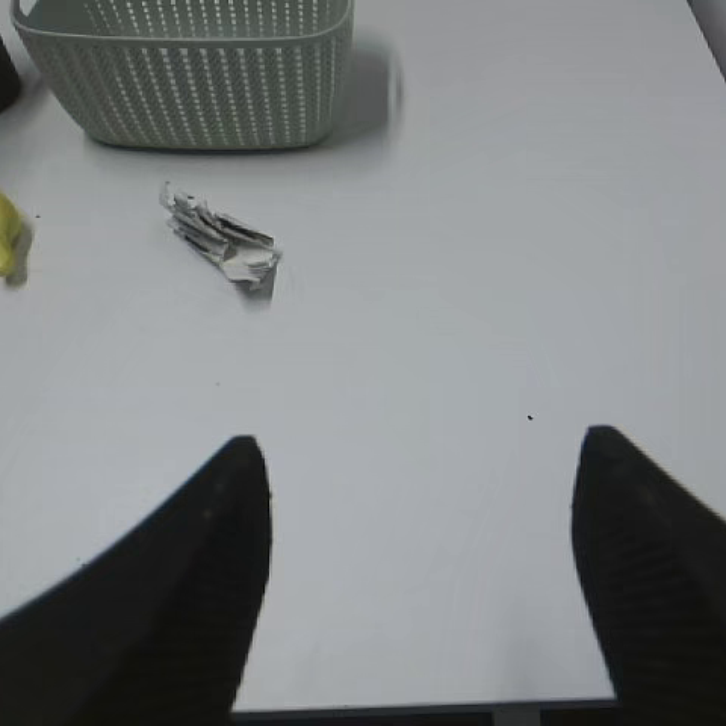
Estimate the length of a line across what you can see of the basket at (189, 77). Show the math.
Physical size ≈ 18.2 cm
Edge pixels: (43, 75), (344, 75)
Size in pixels = 344 - 43 = 301 px
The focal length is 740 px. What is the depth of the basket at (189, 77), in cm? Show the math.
Distance = focal length * physical size / size in pixels = 740 * 18.2 / 301 = 44.7 cm
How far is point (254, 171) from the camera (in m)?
0.490
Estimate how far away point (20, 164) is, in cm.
49.0
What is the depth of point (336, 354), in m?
0.401
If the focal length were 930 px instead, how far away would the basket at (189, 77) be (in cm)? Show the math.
Distance = focal length * physical size / size in pixels = 930 * 18.2 / 301 = 56.2 cm
